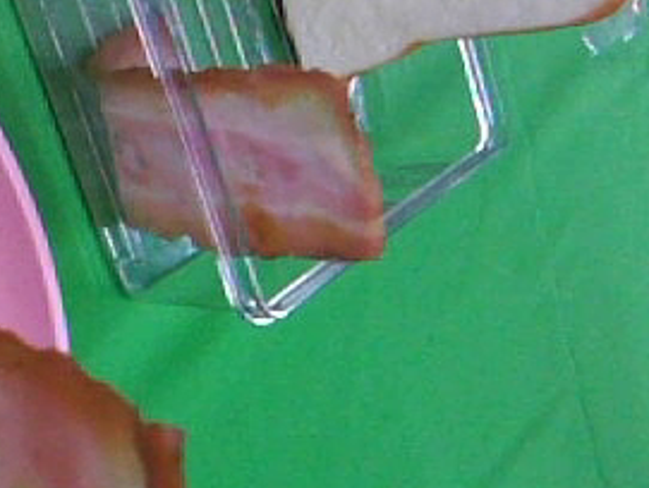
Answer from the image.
1. How far does the point at (x=405, y=159) lie from the point of view of this shot?
382 millimetres
2. depth of the point at (x=293, y=44)
364 millimetres
3. What depth does the camera see the point at (x=374, y=276) at?
396 millimetres
4. Along the viewing direction, how far away is the point at (x=245, y=221)?
265 millimetres
